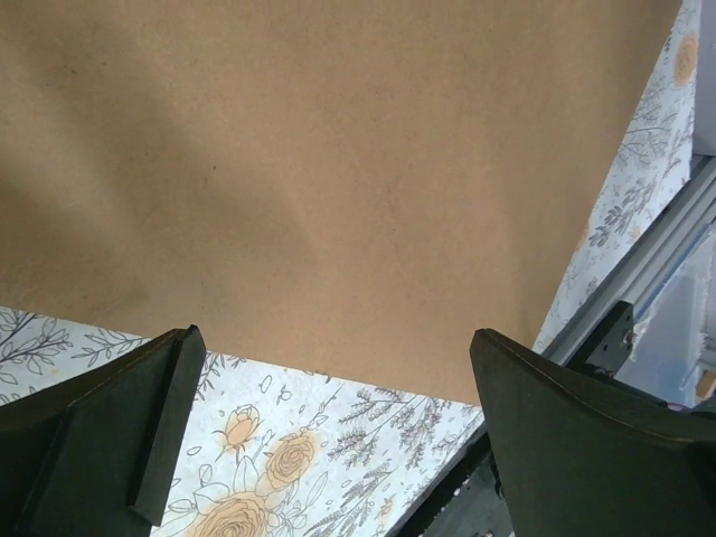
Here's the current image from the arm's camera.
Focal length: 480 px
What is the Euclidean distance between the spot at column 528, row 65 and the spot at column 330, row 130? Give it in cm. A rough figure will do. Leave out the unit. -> 14
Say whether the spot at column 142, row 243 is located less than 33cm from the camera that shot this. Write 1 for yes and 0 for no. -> 1
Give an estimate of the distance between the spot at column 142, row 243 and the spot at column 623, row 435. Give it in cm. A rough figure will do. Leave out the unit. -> 15
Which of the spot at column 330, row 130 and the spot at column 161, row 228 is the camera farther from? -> spot at column 330, row 130
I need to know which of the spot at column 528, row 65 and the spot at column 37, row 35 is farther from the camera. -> spot at column 528, row 65
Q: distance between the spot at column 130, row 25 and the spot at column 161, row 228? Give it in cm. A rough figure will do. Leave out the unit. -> 6
